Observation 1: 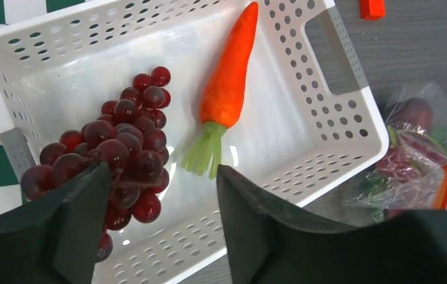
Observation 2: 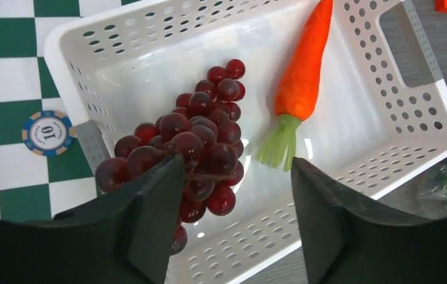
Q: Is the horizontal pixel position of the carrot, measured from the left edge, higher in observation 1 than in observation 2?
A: No
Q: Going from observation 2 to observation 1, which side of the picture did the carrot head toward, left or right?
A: Left
